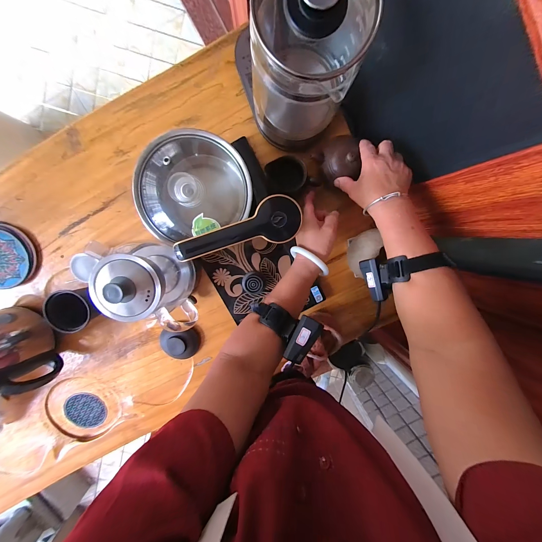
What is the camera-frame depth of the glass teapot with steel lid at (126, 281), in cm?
37.7
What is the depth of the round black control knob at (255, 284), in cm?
46.6
